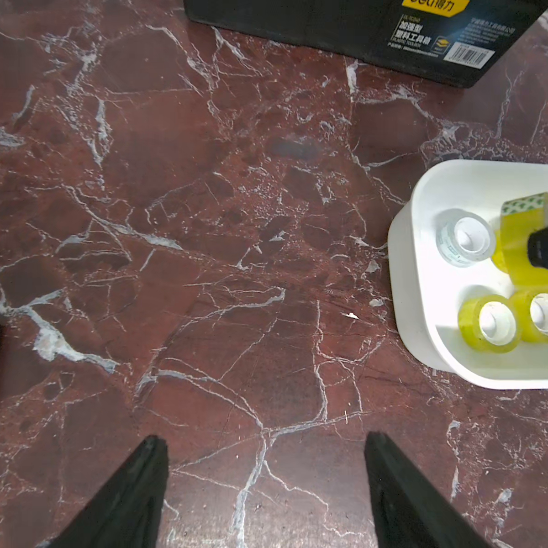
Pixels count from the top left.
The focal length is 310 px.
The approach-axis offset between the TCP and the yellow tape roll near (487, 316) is 174 mm.
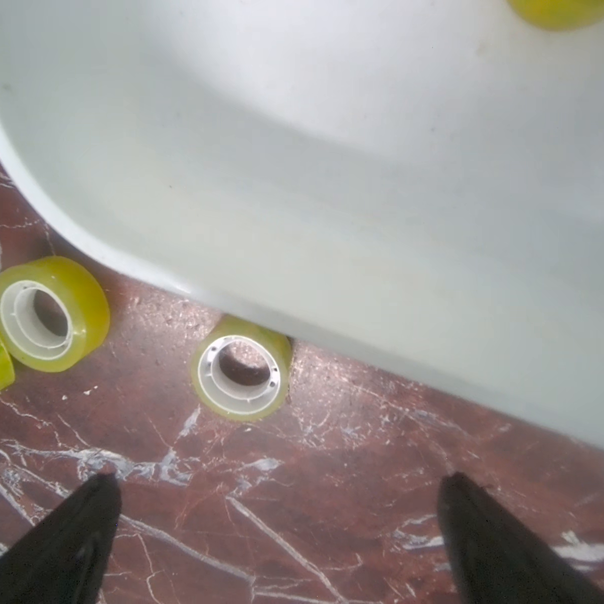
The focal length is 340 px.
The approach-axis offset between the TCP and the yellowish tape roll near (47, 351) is 68 mm.
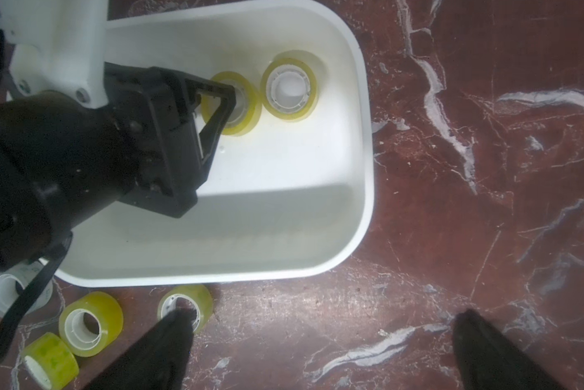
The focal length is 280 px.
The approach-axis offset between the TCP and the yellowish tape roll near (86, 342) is 96 mm.
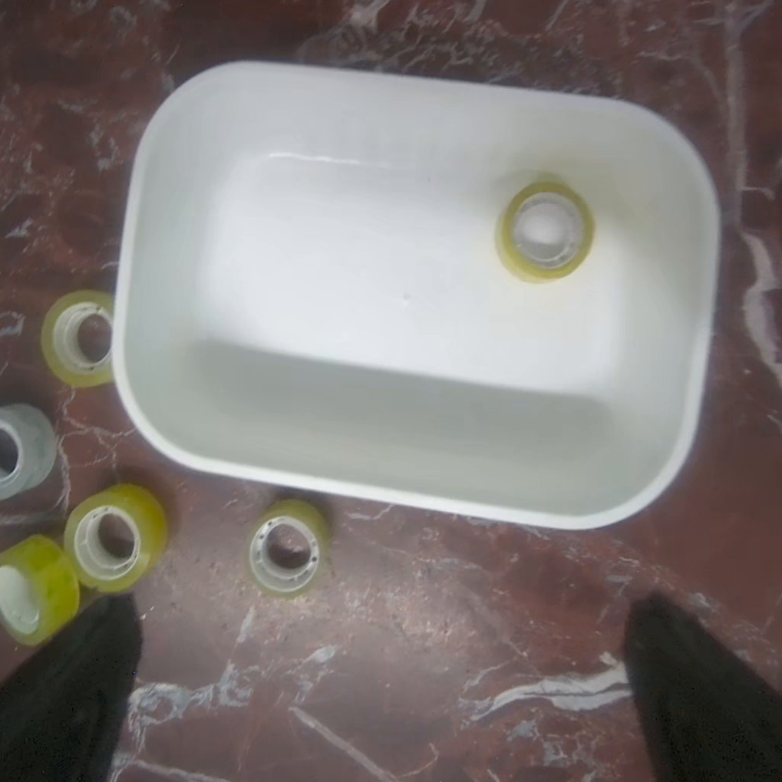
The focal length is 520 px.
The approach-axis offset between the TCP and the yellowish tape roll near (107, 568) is 129 mm.
